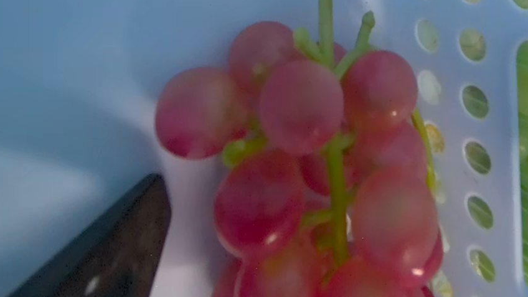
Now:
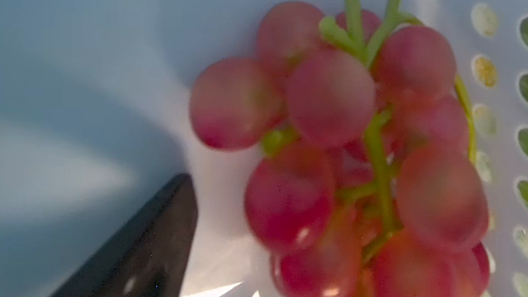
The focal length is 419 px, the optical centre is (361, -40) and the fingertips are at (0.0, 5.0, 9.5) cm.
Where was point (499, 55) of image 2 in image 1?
[444, 121]
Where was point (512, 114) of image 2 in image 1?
[460, 181]
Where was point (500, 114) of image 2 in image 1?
[449, 181]
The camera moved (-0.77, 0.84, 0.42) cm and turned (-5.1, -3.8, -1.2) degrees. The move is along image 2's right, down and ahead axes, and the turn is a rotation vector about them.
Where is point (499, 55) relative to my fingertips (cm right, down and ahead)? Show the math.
Same point in image 1: (444, 121)
Lens distortion: small
Without the rotation = (444, 121) rotated by (5.1, 3.8, 1.2) degrees = (467, 83)
Disparity in x = 467 - 499 = -32 px
Pixels from centre = 467 - 361 = 106 px
Depth = (focal length × move right - pixels from centre × move ahead) / disparity = (419 × (-0.77) - 106 × 0.42) / (-32) = (-322.63 - 44.52) / (-32) = -367.15 / (-32) = 11.5 cm
Right of the camera ≈ 3.8 cm
Down from the camera ≈ 2.4 cm
From the fingertips = (right, down, depth) - fingertips = (3.8, 2.4, 11.5) - (0.0, 5.0, 9.5) = (3.8, -2.6, 2.0) cm
Between the fingers? no
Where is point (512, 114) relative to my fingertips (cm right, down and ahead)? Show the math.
Same point in image 1: (460, 181)
Lens distortion: small
Without the rotation = (460, 181) rotated by (5.1, 3.8, 1.2) degrees = (481, 141)
Disparity in x = 481 - 512 = -31 px
Pixels from centre = 481 - 361 = 120 px
Depth = (focal length × move right - pixels from centre × move ahead) / disparity = (419 × (-0.77) - 120 × 0.42) / (-31) = (-322.63 - 50.4) / (-31) = -373.03 / (-31) = 12.0 cm
Right of the camera ≈ 4.3 cm
Down from the camera ≈ 4.1 cm
From the fingertips = (right, down, depth) - fingertips = (4.3, 4.1, 12.0) - (0.0, 5.0, 9.5) = (4.3, -0.9, 2.5) cm
Between the fingers? no
